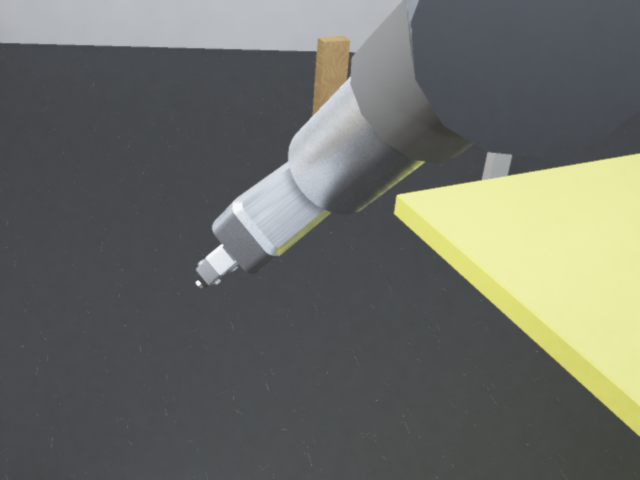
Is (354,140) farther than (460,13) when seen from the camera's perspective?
Yes

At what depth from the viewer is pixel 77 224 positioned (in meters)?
1.930

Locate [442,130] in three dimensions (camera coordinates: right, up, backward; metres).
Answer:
(0.051, 0.046, -0.292)

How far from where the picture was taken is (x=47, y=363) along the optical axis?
1.453 m

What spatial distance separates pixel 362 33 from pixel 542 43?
11.114ft

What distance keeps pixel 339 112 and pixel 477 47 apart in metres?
0.104

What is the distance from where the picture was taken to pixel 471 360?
1.555 meters

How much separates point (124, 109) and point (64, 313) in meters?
1.268

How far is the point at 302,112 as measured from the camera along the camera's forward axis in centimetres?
276.8

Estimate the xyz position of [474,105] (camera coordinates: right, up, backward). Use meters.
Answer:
(0.054, 0.047, -0.246)

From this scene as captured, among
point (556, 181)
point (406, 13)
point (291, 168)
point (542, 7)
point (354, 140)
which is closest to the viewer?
point (542, 7)

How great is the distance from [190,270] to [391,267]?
1.712 feet

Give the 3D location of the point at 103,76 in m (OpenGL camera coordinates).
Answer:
(-0.912, 0.689, -2.963)

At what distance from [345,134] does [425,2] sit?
0.105 metres

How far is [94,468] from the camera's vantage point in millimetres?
1235

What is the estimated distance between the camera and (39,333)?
60.30 inches

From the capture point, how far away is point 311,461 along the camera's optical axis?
50.46 inches

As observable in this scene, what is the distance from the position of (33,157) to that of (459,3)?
2261mm

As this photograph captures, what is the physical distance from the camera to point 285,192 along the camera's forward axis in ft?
1.197

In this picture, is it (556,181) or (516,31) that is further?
(556,181)

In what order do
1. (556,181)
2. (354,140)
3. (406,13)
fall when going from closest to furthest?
(406,13), (354,140), (556,181)

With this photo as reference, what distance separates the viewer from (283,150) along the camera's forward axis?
8.025 ft

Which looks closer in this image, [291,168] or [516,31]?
[516,31]
